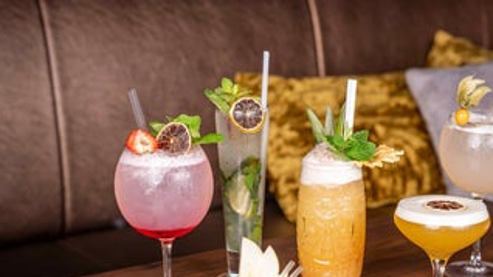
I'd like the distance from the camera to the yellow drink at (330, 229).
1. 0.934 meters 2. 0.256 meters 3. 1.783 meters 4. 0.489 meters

3

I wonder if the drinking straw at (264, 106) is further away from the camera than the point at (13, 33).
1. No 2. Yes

1

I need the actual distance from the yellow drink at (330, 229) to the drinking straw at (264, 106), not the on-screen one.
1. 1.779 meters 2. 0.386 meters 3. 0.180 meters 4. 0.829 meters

3

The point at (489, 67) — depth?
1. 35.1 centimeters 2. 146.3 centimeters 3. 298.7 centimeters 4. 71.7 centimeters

3

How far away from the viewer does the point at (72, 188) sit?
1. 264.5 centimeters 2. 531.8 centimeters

1

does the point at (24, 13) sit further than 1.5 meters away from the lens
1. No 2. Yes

2

